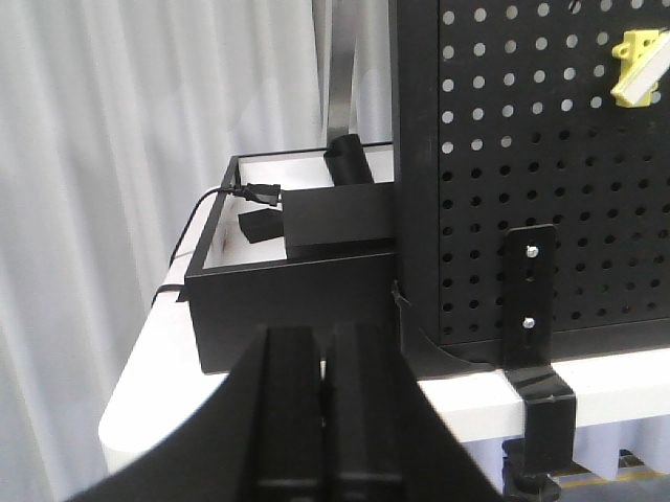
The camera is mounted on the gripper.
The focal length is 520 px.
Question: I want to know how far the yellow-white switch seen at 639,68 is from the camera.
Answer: 10.2 in

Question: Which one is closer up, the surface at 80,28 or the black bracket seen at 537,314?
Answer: the black bracket seen at 537,314

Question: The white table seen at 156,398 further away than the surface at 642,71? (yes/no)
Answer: yes

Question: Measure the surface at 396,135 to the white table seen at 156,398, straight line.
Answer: 8.7 in

